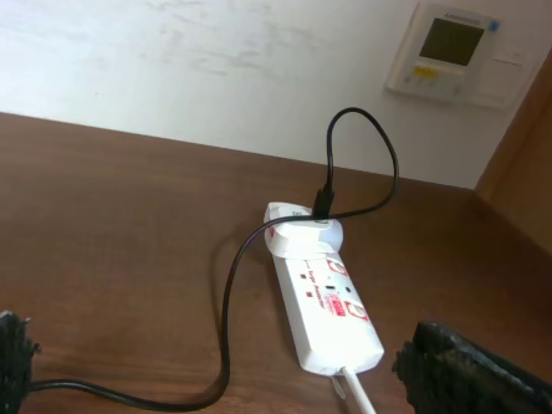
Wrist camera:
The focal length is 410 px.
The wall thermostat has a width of 13.0 cm.
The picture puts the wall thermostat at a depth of 61.0 cm.
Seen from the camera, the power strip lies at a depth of 30.3 cm.
